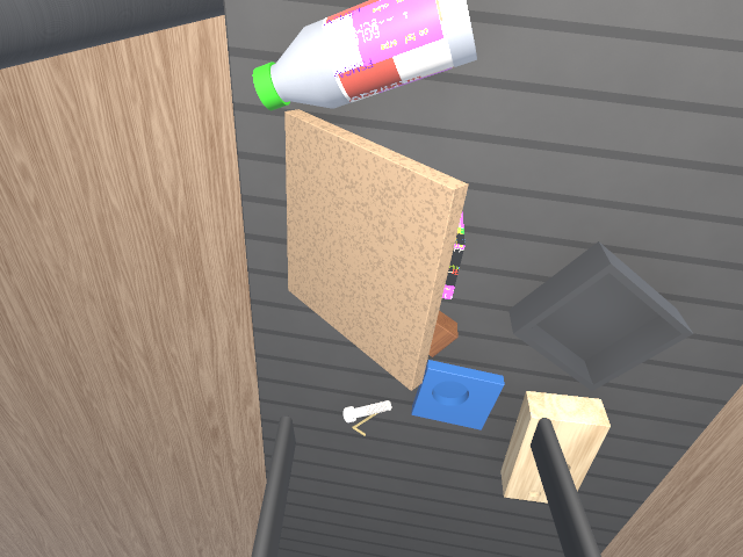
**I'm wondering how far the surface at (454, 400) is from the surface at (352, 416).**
12.5cm

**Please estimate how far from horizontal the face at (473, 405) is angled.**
1°

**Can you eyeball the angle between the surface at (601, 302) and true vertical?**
90°

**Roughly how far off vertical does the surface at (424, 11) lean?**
64°

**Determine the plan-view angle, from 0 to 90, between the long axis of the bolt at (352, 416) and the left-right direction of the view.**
27°

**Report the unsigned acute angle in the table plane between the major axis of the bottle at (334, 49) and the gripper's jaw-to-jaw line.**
19°

